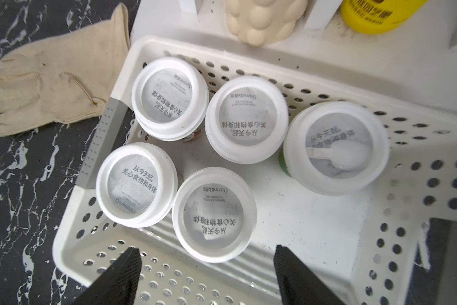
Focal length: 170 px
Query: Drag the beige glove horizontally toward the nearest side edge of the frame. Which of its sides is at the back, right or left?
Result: Right.
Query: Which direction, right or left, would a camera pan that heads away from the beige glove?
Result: Right.
